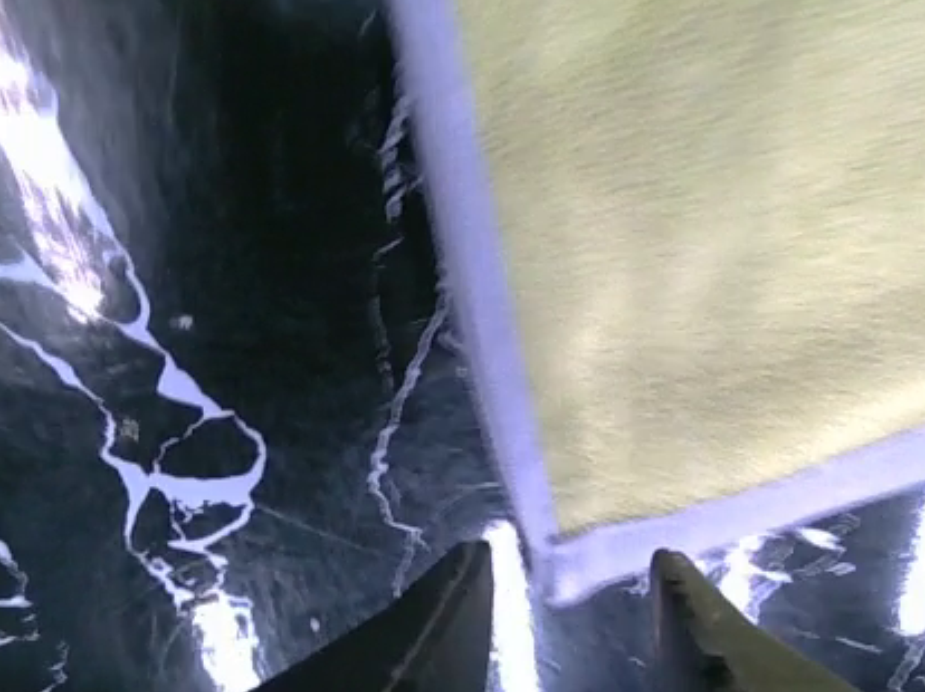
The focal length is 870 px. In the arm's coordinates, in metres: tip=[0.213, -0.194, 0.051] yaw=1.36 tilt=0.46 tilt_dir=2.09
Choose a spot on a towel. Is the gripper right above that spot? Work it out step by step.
Towel: pixel (830, 206)
Where the gripper would land: (515, 466)
Offset right in the image ≈ 0.061 m
Offset up in the image ≈ 0.049 m
Image right, in the arm's axes = (cos(yaw), sin(yaw)) = (cos(1.36), sin(1.36)) = (0.209, 0.978)
Image up, in the arm's axes = (-sin(yaw), cos(yaw)) = (-0.978, 0.209)
Move = offset right * image right + offset up * image up = 0.061 * (0.209, 0.978) + 0.049 * (-0.978, 0.209) = (-0.035, 0.070) m
Goal = tip + move = (0.213, -0.194) + (-0.035, 0.070) = (0.178, -0.124) m
Length of the move = sqrt((-0.035)^2 + 0.070^2) = 0.078 m
Lined up (within 0.02 m)? 0.078 >= 0.02, so no
